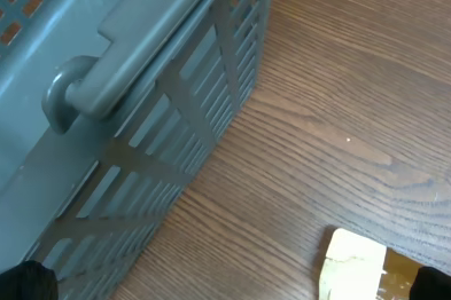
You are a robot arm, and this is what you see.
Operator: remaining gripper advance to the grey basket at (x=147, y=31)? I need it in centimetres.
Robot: 4.3 cm
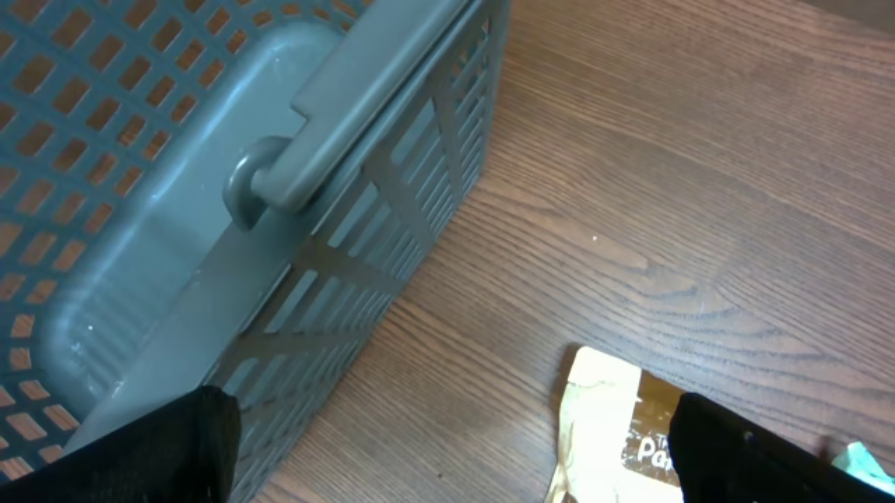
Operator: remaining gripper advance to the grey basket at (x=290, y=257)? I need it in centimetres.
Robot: 3.2 cm
